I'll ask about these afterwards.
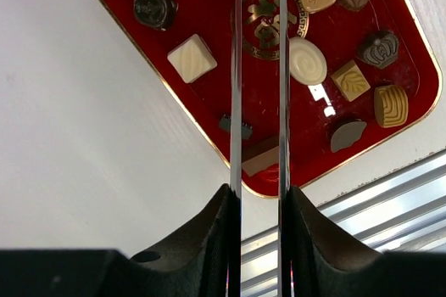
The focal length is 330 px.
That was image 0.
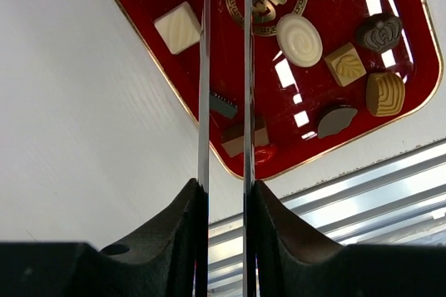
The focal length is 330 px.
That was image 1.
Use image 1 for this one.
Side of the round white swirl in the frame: right.
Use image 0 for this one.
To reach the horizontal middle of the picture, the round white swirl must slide left.
